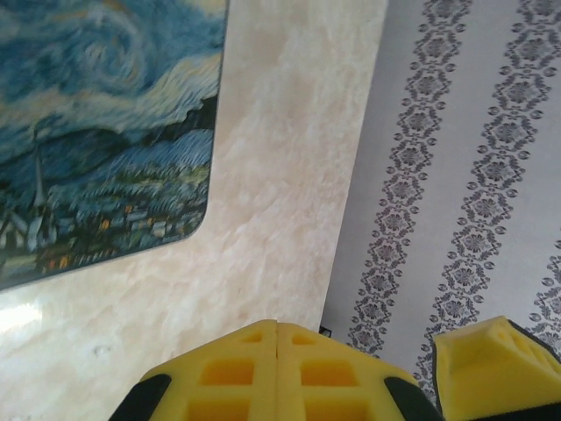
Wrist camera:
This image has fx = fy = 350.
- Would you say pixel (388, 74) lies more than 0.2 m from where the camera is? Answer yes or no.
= Yes
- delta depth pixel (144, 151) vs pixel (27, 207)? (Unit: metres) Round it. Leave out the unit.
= 0.03
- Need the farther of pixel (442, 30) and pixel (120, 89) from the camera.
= pixel (442, 30)
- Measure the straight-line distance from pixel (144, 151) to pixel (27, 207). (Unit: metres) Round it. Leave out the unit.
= 0.04
